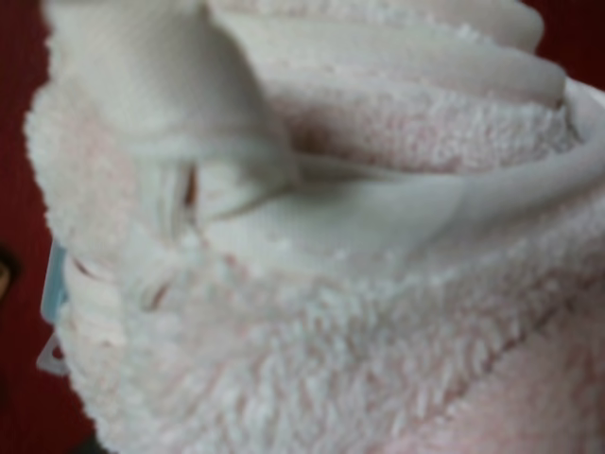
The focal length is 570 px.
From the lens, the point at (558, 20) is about 22.6 centimetres away.
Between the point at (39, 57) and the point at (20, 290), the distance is 11.4 centimetres.
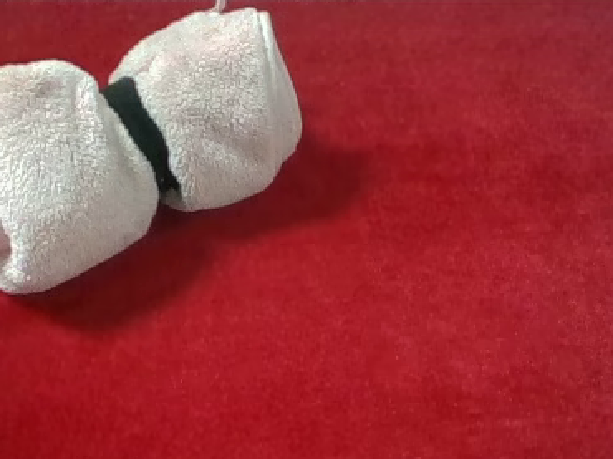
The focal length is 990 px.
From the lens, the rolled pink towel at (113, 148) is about 45.3 centimetres away.
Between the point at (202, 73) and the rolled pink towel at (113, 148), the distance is 5.9 centimetres.
